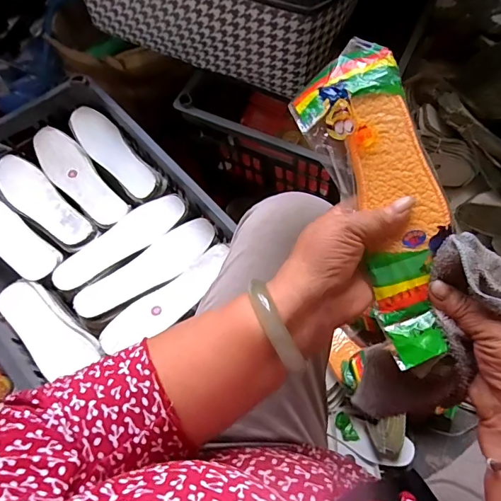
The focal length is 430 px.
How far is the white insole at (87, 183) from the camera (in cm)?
71.6
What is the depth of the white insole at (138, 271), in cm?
64.9
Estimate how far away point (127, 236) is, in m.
0.669
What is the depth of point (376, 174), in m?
0.317
